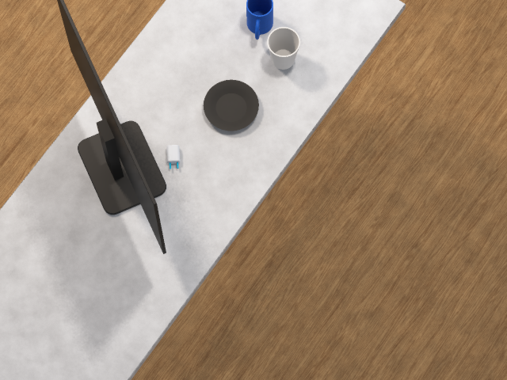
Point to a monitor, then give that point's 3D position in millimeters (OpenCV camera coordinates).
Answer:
[114, 146], at (-336, -104, 3938)

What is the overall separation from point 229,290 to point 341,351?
390 millimetres

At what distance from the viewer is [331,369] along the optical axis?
16.122 ft

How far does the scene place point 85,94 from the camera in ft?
17.13

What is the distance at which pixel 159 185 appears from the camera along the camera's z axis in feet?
13.57

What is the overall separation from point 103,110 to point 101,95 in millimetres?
131

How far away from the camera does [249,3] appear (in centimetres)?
422.5

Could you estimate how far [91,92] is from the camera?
13.212 ft

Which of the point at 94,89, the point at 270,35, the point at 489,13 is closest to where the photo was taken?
the point at 94,89

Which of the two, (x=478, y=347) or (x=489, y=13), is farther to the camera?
(x=489, y=13)

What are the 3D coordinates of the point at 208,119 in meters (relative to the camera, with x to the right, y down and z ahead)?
(-0.115, -0.180, 4.183)

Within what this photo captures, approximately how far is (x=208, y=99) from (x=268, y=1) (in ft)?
0.98

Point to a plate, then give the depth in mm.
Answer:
(230, 105), 4214 mm

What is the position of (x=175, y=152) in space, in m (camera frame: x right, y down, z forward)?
(-0.199, -0.096, 4.153)

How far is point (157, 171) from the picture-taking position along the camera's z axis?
13.609 feet

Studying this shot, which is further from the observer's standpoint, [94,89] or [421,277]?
[421,277]

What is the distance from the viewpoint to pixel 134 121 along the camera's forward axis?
4196mm

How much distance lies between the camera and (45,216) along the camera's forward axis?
13.518 feet

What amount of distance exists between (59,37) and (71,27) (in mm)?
1542
